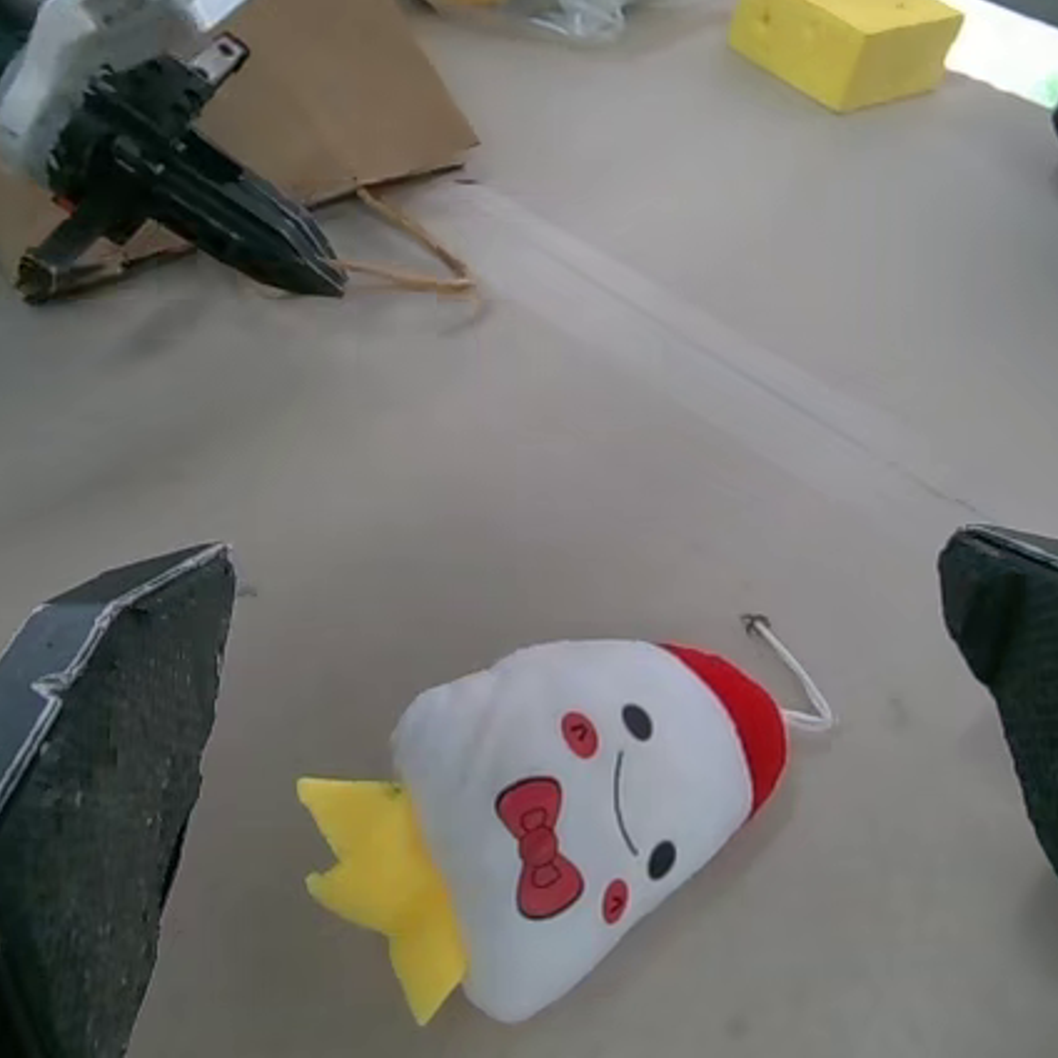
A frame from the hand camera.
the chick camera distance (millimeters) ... 204
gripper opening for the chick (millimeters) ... 67
